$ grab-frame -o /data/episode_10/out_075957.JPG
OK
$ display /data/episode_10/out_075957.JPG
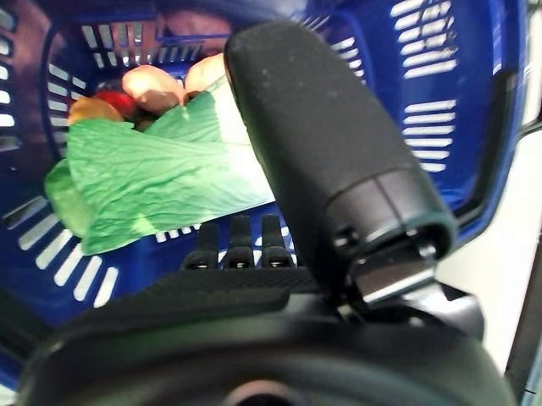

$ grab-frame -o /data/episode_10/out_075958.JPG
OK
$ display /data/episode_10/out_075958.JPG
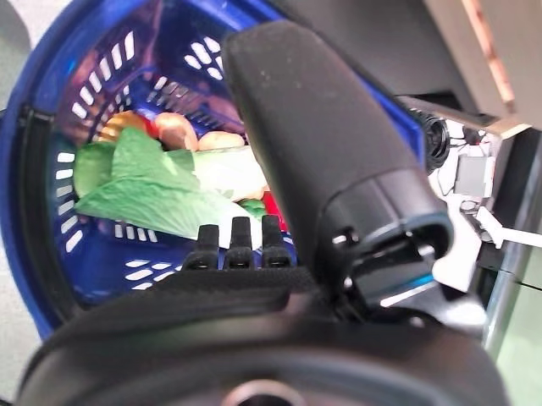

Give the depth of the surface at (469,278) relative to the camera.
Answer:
102.5 cm.
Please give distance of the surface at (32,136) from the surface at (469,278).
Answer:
133.3 cm.
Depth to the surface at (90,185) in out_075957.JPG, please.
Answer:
17.4 cm.
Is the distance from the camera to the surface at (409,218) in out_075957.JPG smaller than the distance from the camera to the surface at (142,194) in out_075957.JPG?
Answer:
Yes.
